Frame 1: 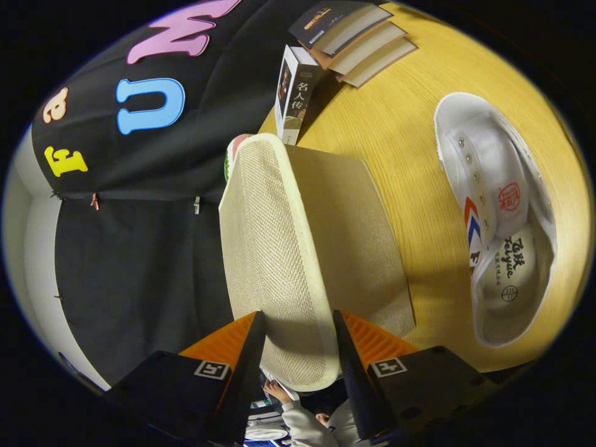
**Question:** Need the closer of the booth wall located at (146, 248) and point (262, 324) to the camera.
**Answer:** point (262, 324)

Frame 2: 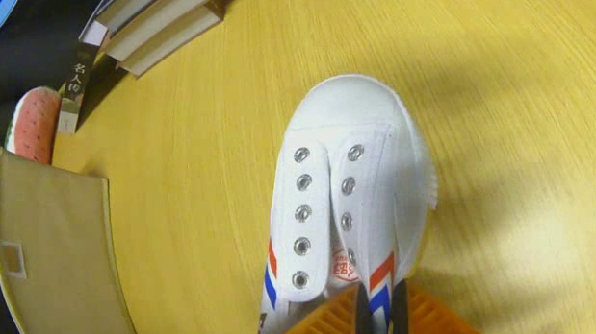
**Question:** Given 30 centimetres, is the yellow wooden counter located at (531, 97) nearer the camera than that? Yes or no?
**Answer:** yes

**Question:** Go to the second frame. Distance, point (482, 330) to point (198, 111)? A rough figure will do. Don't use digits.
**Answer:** thirty-three centimetres

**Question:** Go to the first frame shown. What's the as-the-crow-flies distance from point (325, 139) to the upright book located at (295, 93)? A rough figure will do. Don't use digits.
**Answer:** thirteen centimetres

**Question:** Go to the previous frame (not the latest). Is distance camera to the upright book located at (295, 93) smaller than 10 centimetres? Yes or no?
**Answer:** no

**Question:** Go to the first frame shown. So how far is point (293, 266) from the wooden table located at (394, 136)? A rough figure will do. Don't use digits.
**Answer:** twenty-four centimetres

